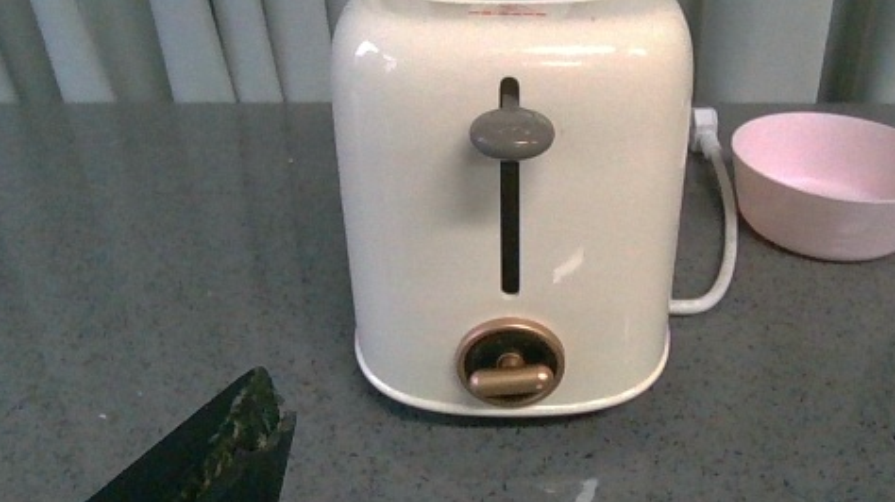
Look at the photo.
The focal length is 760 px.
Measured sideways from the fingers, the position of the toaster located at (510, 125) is 0.9 centimeters left.
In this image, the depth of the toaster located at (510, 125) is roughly 20.9 centimeters.
